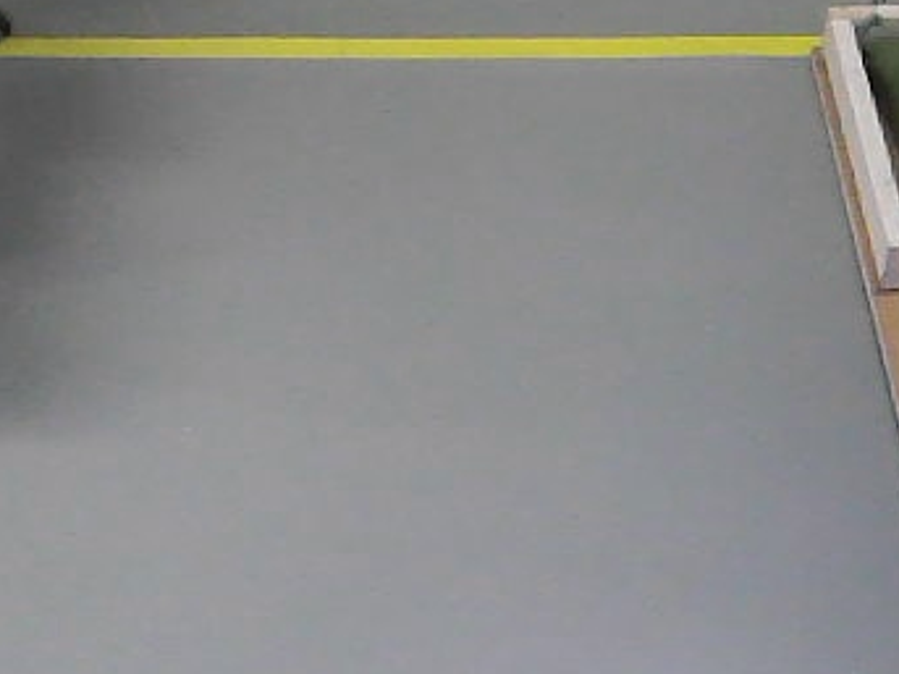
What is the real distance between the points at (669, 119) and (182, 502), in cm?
96.2
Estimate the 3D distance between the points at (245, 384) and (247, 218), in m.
0.311
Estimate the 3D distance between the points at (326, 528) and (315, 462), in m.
0.101
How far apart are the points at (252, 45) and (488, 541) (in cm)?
104.5
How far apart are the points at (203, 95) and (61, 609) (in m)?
0.925
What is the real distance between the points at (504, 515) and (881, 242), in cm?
62.5
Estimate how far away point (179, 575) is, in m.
1.502
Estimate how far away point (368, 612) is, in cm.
145.4
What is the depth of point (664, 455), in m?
1.597
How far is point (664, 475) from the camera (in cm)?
156.7
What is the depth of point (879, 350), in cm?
167.8
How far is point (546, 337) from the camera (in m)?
1.738
